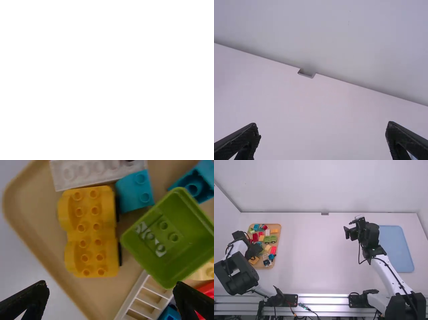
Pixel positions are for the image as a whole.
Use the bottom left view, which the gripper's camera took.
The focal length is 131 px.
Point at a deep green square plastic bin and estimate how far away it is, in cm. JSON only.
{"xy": [187, 250], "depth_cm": 12.4}
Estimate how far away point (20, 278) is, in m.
0.179
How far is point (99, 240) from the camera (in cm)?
13.6
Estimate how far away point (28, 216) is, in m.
0.162
